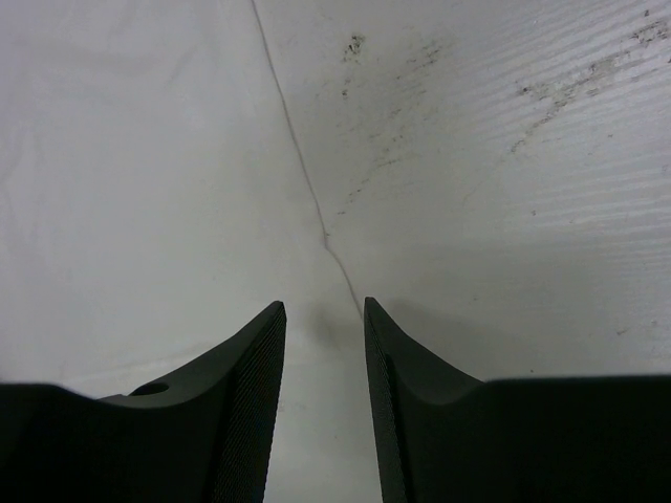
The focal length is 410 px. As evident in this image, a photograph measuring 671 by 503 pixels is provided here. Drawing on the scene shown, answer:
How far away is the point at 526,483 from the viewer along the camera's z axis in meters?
0.030

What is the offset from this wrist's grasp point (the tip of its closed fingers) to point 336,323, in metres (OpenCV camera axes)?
(0.004, 0.011, 0.037)

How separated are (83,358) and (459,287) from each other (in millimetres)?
276

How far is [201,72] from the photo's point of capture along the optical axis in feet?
0.663

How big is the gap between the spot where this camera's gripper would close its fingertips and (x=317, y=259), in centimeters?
4.1

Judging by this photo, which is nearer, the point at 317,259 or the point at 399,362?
the point at 399,362

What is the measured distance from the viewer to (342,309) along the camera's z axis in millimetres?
184

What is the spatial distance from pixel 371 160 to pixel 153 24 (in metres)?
0.145

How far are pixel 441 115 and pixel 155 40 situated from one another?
0.524ft

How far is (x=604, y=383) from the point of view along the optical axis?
0.033 metres

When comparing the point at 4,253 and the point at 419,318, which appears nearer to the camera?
the point at 419,318

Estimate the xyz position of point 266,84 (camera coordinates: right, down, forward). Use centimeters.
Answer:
(-3.2, -7.7, 18.5)

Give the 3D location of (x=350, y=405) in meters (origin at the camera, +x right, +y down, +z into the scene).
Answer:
(0.006, 0.069, 0.189)

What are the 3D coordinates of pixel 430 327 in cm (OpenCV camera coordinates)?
(3.7, 2.9, 16.5)

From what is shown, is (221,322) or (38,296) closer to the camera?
(221,322)

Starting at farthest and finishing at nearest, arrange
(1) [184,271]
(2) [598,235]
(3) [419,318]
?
(1) [184,271] > (3) [419,318] > (2) [598,235]

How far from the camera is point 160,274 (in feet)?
0.784

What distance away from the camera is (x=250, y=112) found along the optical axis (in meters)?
0.192

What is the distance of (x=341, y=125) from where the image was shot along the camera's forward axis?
6.71 inches

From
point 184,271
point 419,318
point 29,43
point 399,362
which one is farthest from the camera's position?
point 29,43

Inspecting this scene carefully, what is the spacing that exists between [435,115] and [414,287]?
0.218ft

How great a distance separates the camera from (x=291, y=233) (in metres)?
0.191

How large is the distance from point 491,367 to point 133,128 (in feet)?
0.726

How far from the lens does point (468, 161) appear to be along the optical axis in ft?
0.489

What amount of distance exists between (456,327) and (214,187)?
13.5cm

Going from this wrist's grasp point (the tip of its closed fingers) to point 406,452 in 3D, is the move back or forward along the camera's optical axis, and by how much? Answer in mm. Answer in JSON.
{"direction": "back", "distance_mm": 85}

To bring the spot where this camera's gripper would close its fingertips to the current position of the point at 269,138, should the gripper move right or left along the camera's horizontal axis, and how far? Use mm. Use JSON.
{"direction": "left", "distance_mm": 26}
